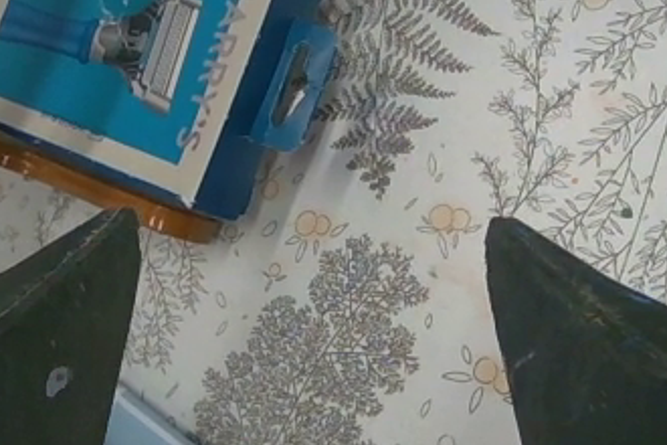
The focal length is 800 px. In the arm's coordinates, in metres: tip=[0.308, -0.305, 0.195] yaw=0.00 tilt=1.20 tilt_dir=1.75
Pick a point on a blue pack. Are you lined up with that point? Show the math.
Blue pack: at (146, 43)
Where the gripper would land if lowered straight down: (500, 302)
Error right in the image ~ -0.128 m
Error up in the image ~ 0.104 m
Image right, in the arm's axes = (cos(yaw), sin(yaw)) = (cos(0.00), sin(0.00)) = (1.000, 0.000)
Image up, in the arm's axes = (-sin(yaw), cos(yaw)) = (0.000, 1.000)
Move = error right * image right + error up * image up = -0.128 * (1.000, 0.000) + 0.104 * (0.000, 1.000) = (-0.128, 0.104) m
Goal = tip + move = (0.308, -0.305) + (-0.128, 0.104) = (0.180, -0.201) m
Distance to move = sqrt((-0.128)**2 + 0.104**2) = 0.165 m
Lined up (within 0.02 m)? 0.165 >= 0.02, so no
